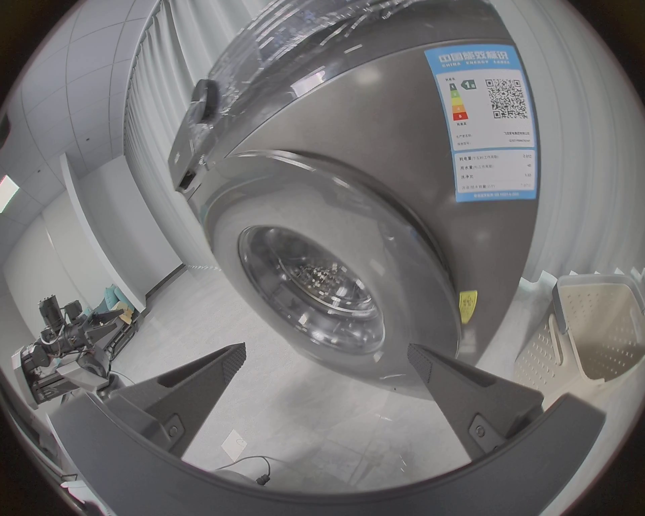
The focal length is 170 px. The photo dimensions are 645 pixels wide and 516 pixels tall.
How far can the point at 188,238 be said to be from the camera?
203.0 centimetres

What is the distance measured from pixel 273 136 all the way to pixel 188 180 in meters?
0.281

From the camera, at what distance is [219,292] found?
155.8cm

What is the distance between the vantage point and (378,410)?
42.9 cm

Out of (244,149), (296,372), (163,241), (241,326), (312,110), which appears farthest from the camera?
(163,241)

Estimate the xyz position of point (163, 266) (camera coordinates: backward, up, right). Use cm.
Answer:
(-281.7, -18.8, -327.3)

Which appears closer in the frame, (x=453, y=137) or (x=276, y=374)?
(x=453, y=137)

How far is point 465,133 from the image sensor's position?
0.084m

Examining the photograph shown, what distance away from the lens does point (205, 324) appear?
118.3cm

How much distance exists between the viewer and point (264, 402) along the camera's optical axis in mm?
559

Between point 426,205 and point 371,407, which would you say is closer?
point 426,205

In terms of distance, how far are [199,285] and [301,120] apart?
243.5cm

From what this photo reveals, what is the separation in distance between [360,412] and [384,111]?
0.702 meters

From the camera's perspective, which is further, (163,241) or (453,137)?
(163,241)

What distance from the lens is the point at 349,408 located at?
0.466 metres

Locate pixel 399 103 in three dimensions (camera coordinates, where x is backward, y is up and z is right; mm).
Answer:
(-94, 111, 55)

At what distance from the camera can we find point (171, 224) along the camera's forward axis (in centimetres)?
215.2

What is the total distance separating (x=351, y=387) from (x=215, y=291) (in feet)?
5.356

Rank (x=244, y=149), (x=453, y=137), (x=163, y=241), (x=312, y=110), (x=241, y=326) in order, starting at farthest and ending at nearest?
(x=163, y=241) → (x=241, y=326) → (x=244, y=149) → (x=312, y=110) → (x=453, y=137)

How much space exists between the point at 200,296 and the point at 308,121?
2.091 m

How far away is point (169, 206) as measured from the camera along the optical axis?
1.780 m

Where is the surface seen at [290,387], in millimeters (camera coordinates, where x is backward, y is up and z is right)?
(-595, -520, -131)

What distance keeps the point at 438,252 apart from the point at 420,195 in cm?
6.0
